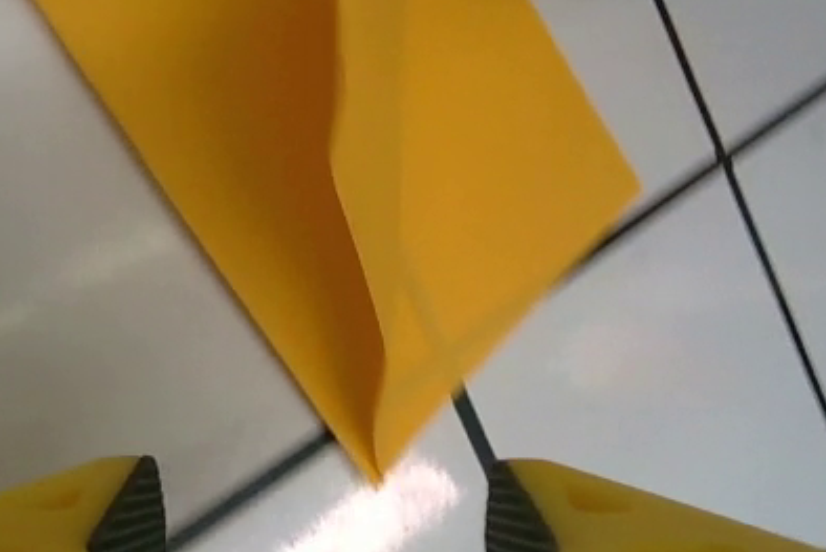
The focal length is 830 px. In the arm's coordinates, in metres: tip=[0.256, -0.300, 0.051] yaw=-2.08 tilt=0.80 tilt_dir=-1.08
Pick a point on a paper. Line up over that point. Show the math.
Paper: pixel (275, 43)
Where the gripper would land: (186, 454)
Gap right in the picture ≈ 0.013 m
Gap up in the picture ≈ 0.070 m
Picture right, in the arm's axes = (cos(yaw), sin(yaw)) = (cos(-2.08), sin(-2.08)) = (-0.487, -0.873)
Picture up, in the arm's axes = (-sin(yaw), cos(yaw)) = (0.873, -0.487)
Move = gap right × picture right + gap up × picture up = 0.013 × (-0.487, -0.873) + 0.070 × (0.873, -0.487) = (0.055, -0.045) m
Goal = tip + move = (0.256, -0.300) + (0.055, -0.045) = (0.311, -0.345) m
Distance to move = √(0.055² + (-0.045)²) = 0.071 m
Already lined up (within 0.02 m)? 0.071 ≥ 0.02, so no
